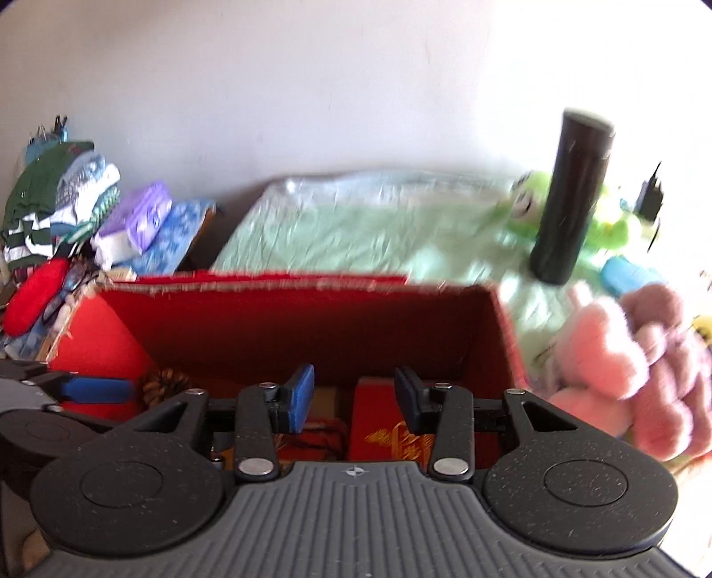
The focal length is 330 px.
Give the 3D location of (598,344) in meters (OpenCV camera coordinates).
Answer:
(0.156, 0.035, 0.171)

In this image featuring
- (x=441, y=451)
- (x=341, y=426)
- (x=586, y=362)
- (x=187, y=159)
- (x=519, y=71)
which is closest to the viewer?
(x=441, y=451)

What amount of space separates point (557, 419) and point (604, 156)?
0.312m

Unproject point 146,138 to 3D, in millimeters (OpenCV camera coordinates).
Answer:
(-472, -342, 580)

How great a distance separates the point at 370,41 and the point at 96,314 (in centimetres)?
52.2

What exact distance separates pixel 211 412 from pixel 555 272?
1.303 feet

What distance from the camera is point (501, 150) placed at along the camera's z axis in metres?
0.515

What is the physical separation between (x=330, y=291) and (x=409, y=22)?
464mm

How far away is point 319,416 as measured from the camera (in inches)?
9.31

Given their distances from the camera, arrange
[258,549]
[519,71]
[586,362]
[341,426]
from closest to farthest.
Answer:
[258,549], [586,362], [341,426], [519,71]

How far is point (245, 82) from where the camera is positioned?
0.491 meters

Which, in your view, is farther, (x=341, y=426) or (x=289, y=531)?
(x=341, y=426)

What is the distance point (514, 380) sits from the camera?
145 millimetres

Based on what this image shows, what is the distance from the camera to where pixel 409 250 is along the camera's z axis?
429mm

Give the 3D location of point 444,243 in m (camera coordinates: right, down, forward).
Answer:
(0.119, -0.063, 0.436)

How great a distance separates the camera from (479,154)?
529 millimetres

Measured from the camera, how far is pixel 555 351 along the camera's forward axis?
0.244 meters

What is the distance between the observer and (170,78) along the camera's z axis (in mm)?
483

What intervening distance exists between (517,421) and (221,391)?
0.277 meters

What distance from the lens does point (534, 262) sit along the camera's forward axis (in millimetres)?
373

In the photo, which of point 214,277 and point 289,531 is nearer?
point 289,531

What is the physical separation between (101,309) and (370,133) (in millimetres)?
493

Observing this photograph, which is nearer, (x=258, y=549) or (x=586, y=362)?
(x=258, y=549)
